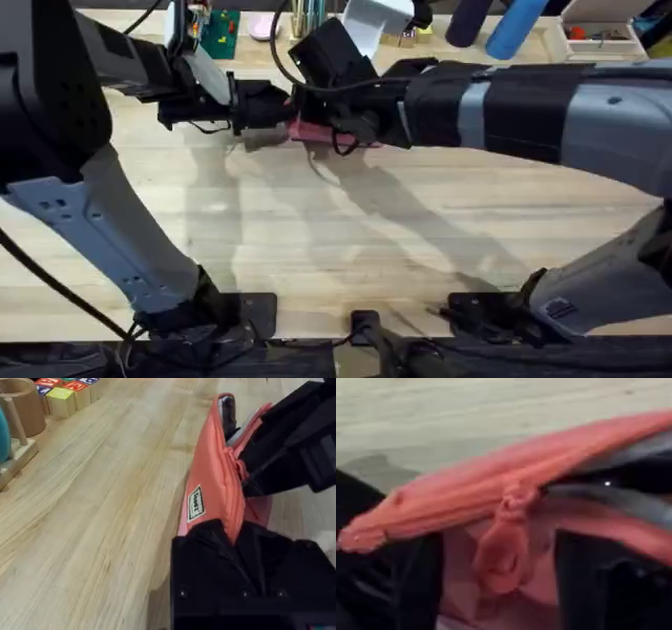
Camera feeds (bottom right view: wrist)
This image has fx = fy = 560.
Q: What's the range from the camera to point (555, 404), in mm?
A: It's about 275 mm away.
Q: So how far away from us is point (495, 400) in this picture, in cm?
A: Maybe 28.5 cm.
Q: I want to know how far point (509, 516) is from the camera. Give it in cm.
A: Roughly 20.1 cm from the viewpoint.
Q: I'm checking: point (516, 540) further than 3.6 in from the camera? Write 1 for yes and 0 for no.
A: 1
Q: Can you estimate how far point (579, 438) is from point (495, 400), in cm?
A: Roughly 9.8 cm.
